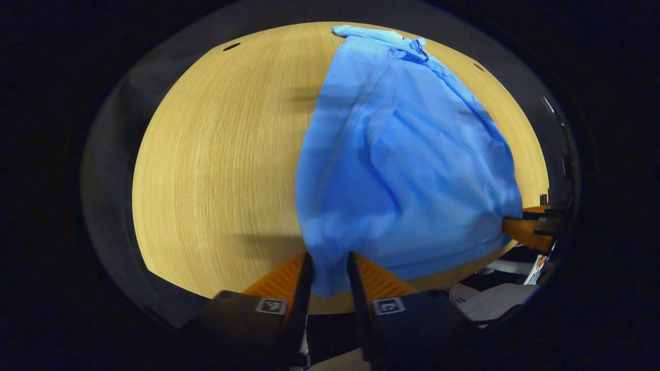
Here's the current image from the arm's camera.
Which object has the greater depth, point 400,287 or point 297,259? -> Point 297,259.
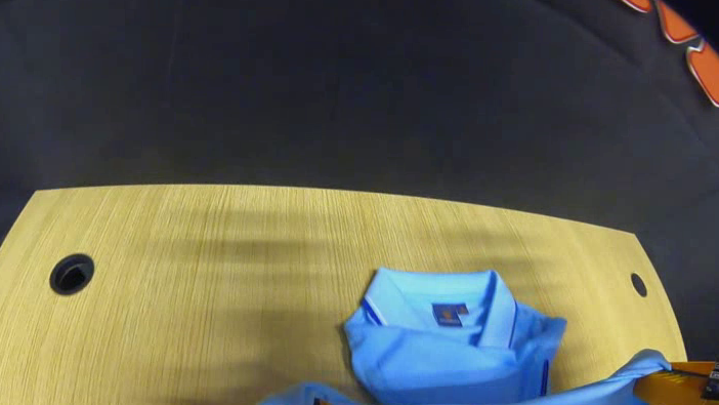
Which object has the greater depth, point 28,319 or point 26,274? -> Point 26,274.
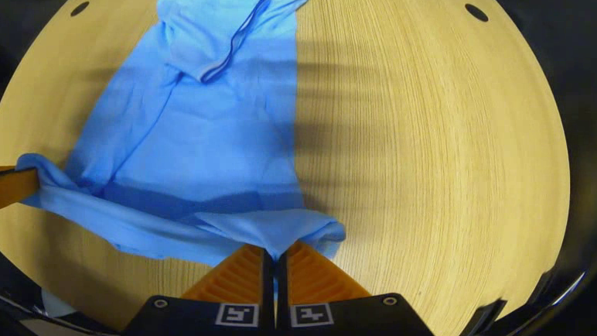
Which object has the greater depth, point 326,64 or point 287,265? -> Point 326,64.
